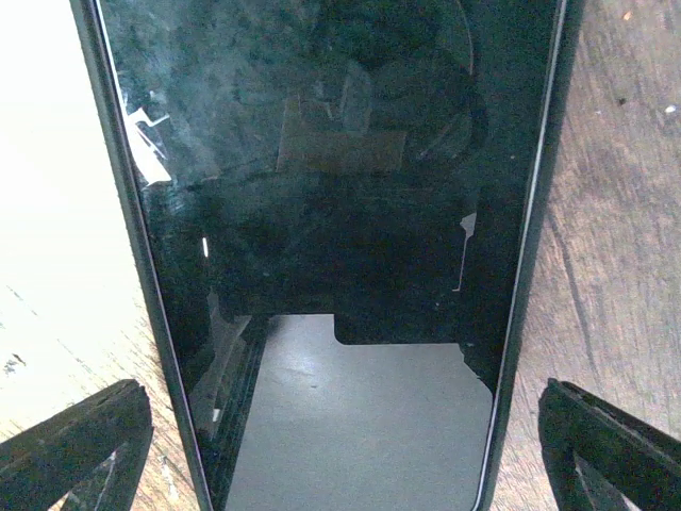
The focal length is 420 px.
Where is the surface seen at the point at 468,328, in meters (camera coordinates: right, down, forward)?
(0.028, 0.016, 0.089)

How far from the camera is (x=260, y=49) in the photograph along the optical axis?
0.07m

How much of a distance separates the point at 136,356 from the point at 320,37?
83 millimetres

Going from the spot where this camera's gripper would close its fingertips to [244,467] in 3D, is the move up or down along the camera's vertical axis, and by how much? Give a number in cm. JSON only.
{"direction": "down", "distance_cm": 2.0}

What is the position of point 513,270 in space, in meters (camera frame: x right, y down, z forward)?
(0.035, 0.003, 0.084)

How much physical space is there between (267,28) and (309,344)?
0.200 feet

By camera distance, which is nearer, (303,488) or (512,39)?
(512,39)

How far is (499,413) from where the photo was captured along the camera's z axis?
0.10 m

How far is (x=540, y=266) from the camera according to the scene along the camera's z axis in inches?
3.64

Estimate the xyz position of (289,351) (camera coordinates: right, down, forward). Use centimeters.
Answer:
(-1.1, 2.1, 9.1)

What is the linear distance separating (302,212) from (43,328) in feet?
0.23

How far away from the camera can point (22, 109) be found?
7.7 centimetres

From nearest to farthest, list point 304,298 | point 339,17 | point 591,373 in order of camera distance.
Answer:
point 339,17 → point 304,298 → point 591,373

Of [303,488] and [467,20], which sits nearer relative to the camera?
[467,20]

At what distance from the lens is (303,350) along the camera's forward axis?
9.1 centimetres

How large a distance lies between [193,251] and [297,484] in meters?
0.07

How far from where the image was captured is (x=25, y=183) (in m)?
0.08

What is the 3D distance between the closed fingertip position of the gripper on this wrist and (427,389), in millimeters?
19

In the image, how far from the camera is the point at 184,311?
0.09 m

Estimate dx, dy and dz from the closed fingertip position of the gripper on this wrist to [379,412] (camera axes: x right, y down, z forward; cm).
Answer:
(0.8, 0.3, 0.4)

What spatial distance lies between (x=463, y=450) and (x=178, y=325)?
7.6cm

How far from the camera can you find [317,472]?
10.8 centimetres

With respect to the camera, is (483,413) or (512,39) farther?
(483,413)

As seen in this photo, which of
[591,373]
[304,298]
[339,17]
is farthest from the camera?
[591,373]

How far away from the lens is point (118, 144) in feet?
0.23

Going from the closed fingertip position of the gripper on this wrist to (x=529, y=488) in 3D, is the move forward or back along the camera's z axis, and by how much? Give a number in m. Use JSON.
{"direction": "forward", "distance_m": 0.028}
